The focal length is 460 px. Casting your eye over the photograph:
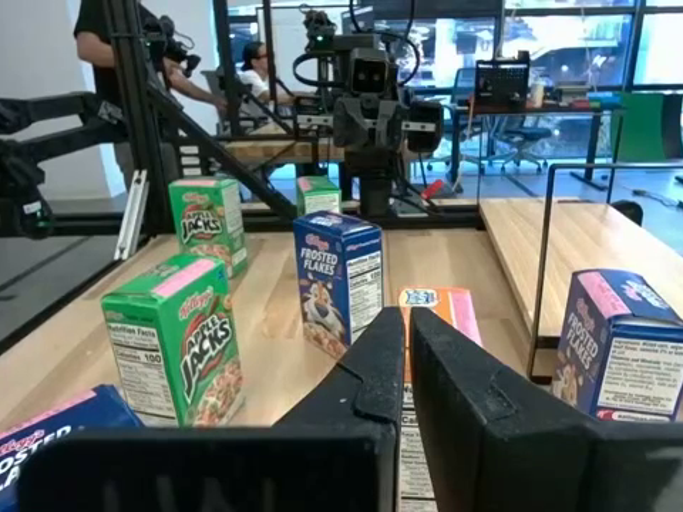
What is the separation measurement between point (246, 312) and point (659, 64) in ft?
14.658

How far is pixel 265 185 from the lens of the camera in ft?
2.499

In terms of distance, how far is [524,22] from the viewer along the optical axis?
355.2 centimetres

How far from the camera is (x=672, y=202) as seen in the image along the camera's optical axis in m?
3.163

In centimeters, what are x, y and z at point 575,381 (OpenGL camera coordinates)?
(14.1, -7.6, -27.1)

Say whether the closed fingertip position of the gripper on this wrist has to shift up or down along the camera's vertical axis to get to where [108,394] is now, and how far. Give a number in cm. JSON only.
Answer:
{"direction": "down", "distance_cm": 3.9}

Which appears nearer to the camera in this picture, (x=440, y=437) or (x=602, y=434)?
(x=602, y=434)

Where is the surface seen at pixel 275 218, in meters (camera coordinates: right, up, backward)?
(-0.108, 0.063, -0.785)

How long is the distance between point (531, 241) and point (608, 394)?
0.325 m

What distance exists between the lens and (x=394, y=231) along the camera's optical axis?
2.372 ft

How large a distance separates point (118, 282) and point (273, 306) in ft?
0.711

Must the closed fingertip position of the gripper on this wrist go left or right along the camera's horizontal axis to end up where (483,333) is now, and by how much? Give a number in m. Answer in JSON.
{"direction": "right", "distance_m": 0.118}

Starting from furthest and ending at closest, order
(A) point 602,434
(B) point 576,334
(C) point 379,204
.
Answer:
(C) point 379,204
(B) point 576,334
(A) point 602,434

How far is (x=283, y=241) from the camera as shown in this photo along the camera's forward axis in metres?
0.706

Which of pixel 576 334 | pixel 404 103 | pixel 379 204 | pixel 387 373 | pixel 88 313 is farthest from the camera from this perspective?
pixel 379 204

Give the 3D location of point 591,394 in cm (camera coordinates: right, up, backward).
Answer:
(13.4, -7.4, -24.2)

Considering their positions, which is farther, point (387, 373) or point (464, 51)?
point (464, 51)

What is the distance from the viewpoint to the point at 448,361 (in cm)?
7.7

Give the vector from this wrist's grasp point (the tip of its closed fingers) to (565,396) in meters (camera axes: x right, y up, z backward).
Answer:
(0.125, -0.071, -0.179)

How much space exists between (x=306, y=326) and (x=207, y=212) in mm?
221

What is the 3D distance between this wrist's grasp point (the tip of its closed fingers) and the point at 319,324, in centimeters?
31.4

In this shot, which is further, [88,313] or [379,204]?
[379,204]

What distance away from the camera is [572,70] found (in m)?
3.623

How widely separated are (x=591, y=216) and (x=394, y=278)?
0.924ft

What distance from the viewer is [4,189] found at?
2.553ft

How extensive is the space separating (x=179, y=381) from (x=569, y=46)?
4204mm

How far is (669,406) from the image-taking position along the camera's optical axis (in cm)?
22.0
